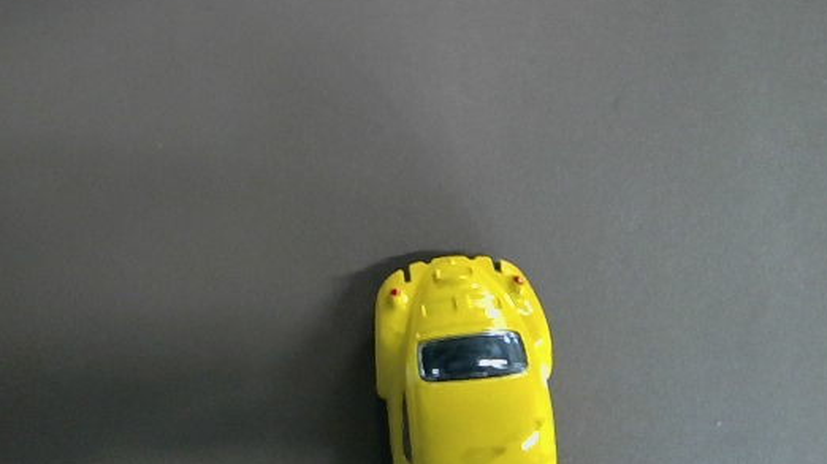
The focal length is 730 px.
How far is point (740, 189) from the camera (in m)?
0.213
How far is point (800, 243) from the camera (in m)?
0.214
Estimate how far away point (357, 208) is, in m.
0.209
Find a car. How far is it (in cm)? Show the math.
Pixel: (464, 361)
Opposite edges: (388, 422), (549, 410)
Size in pixels = √((549 − 388)² + (422 − 410)²) = 161 px
Actual size ≈ 4.1 cm
Distance = focal length × actual size / size in pixels = 730 × 4.1 / 161 = 18.6 cm
